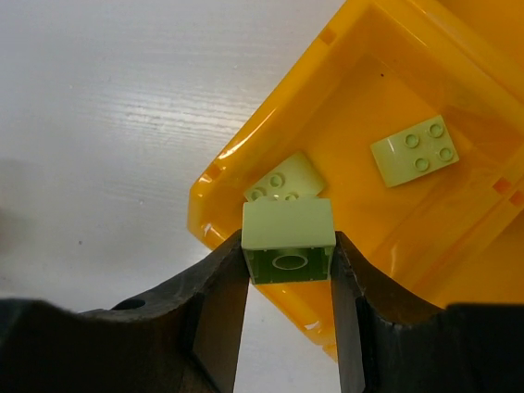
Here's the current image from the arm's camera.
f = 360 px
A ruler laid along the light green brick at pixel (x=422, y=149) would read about 0.047 meters.
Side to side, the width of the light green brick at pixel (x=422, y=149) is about 0.029 meters.
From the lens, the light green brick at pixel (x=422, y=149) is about 0.224 meters away.
